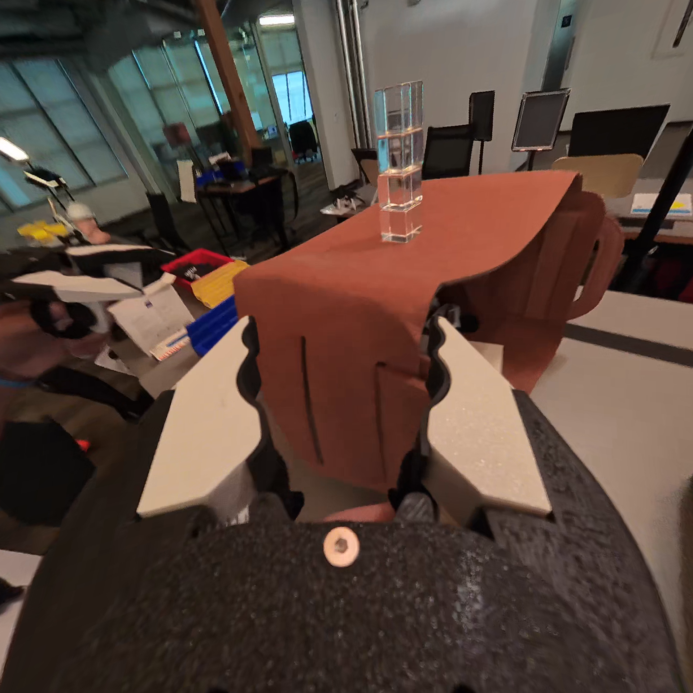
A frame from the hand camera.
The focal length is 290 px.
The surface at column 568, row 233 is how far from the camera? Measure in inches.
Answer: The surface at column 568, row 233 has a depth from the camera of 17.3 inches.
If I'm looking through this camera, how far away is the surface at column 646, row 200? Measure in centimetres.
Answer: Along the camera's viewing axis, the surface at column 646, row 200 is 153.1 centimetres out.
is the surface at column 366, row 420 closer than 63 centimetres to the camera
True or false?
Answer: true
